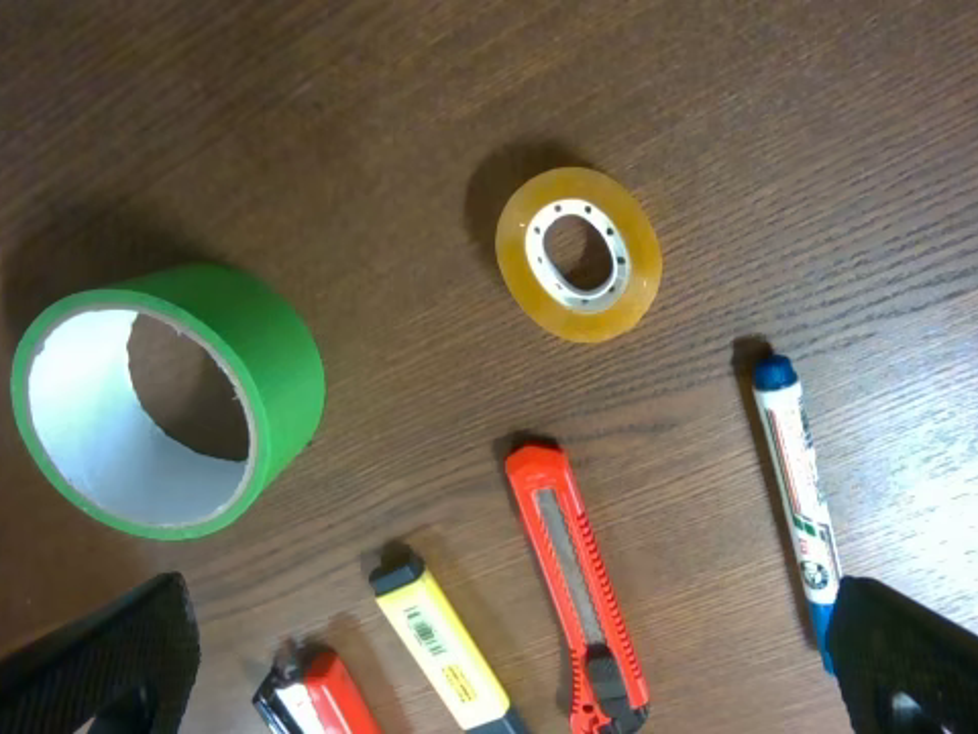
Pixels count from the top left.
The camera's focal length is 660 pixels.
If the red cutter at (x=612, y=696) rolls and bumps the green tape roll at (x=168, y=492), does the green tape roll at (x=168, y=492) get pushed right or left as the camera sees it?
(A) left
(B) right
A
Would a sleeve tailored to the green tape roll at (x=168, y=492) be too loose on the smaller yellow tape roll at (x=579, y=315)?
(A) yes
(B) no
A
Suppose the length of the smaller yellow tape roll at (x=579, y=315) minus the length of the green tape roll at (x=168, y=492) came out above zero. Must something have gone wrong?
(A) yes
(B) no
A
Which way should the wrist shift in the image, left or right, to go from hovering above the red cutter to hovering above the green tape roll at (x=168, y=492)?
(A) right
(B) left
B
